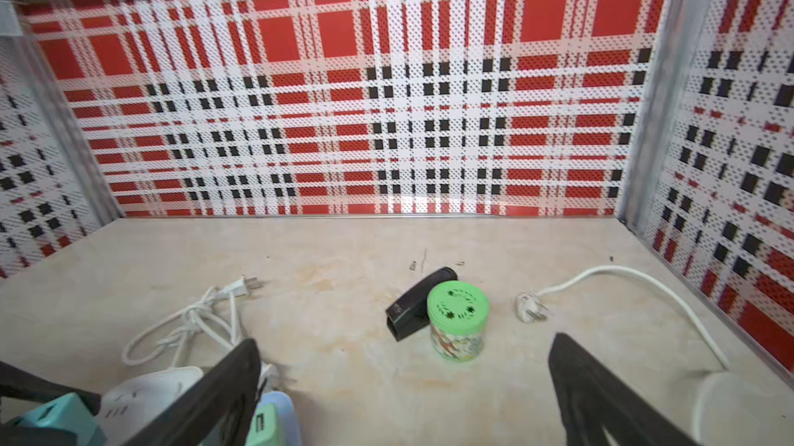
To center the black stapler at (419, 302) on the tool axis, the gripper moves 26 millimetres to the right and 186 millimetres down.
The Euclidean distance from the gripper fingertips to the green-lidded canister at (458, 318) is 243 millimetres.
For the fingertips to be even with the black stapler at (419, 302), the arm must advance 196 millimetres.
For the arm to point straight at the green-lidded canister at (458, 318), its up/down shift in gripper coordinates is 171 millimetres down.
